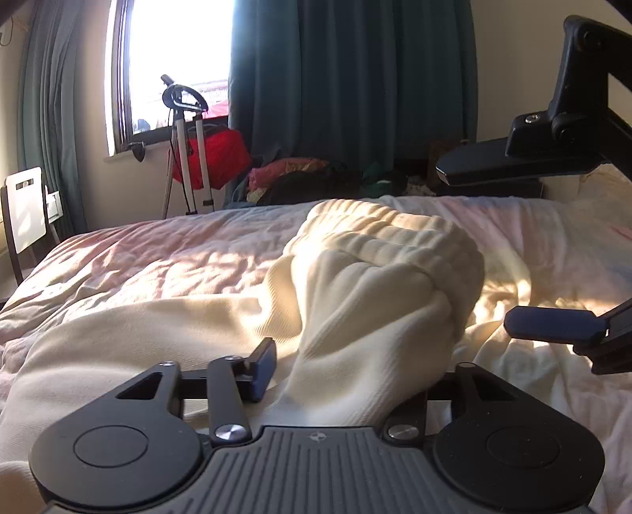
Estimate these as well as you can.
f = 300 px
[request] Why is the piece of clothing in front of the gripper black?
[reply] It isn't black; the fabric in front of the gripper is cream-coloured.
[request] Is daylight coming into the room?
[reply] Yes, bright daylight is coming in through the window.
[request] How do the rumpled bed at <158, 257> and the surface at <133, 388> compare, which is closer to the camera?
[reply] the surface at <133, 388>
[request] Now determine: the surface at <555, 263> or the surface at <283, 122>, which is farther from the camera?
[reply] the surface at <283, 122>
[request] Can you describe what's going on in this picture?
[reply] A dark gripper is positioned in front of a bunched-up, ribbed piece of fabric lying on a bed with wrinkled, pale pinkish bedding. Behind the bed are curtains at a window, a metal-legged stand with something red by it, and a pile of clothes or cloth. Another dark mechanical arm reaches in from the right.
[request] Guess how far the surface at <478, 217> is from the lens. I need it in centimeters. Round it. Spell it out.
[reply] fifty-three centimetres
